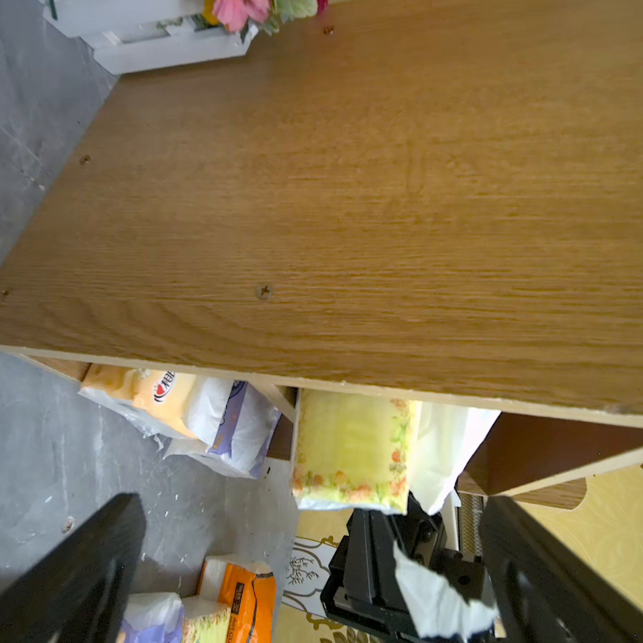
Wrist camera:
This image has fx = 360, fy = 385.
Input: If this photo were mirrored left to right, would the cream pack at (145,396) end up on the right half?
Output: yes
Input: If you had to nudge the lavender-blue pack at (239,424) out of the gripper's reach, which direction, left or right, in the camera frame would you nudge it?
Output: left
